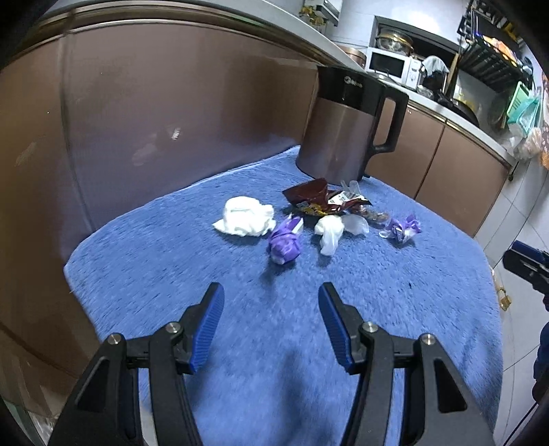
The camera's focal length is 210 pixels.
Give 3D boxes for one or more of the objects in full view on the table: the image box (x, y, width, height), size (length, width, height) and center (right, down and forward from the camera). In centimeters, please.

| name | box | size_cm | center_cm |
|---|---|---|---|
| purple candy wrapper | [268, 215, 35, 50] | [8.2, 3.4, 3.0] | [1.4, 1.4, 24.1] |

